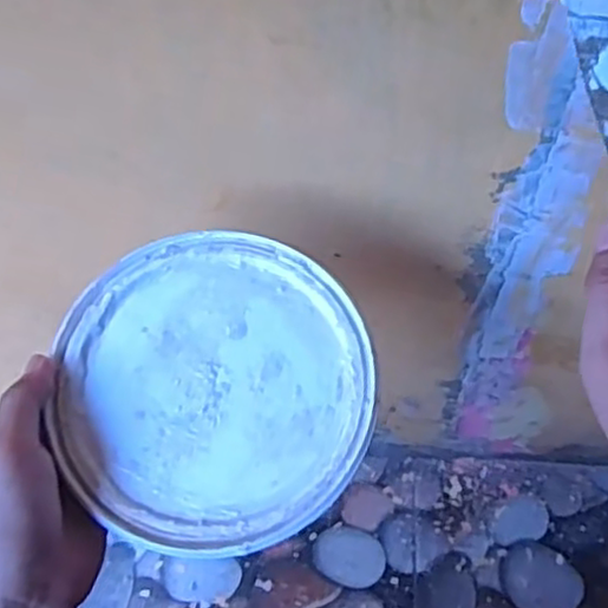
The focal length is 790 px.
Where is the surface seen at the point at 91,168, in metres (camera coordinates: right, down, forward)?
(-0.141, -0.090, 0.533)

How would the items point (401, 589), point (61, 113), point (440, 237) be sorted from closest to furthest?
point (61, 113) < point (440, 237) < point (401, 589)

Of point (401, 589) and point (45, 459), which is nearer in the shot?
point (45, 459)

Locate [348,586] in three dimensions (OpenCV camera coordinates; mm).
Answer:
(53, 336, 930)

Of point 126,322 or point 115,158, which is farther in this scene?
point 115,158

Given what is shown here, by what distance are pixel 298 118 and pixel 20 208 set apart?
239mm

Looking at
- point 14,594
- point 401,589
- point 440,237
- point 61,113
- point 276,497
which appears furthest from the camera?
point 401,589

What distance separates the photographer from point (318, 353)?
0.450 meters

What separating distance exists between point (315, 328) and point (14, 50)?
0.730 feet

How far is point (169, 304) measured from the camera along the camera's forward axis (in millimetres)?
465

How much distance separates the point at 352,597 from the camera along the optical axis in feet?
3.034

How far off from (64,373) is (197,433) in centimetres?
8.2

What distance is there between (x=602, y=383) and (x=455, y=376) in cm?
43.8

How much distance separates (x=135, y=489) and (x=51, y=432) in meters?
0.056

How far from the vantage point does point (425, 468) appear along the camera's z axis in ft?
3.254

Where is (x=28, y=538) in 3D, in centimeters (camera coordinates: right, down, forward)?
(-13.4, 11.4, 38.8)

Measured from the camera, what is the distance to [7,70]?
1.469 ft

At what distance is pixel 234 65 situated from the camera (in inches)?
17.27

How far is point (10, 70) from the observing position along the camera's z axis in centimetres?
44.8

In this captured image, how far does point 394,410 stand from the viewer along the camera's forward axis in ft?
2.803

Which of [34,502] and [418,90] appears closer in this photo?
[34,502]

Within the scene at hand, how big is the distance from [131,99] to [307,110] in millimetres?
102

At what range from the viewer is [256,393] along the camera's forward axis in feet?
1.452
